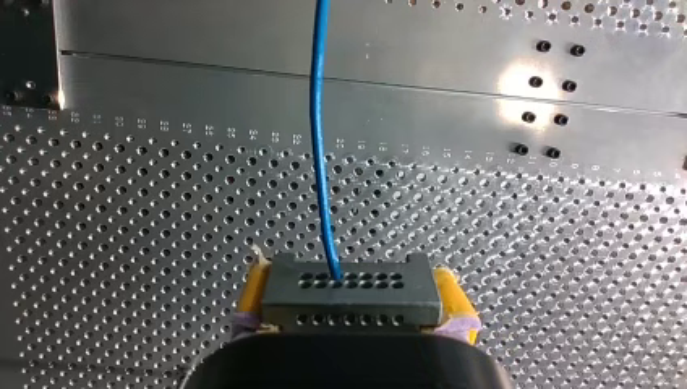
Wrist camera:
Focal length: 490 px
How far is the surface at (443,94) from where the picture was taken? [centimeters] ~43.5 cm
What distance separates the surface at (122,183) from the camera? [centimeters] ~45.8 cm
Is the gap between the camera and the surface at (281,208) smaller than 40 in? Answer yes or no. yes
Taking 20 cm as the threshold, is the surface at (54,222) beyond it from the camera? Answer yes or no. yes
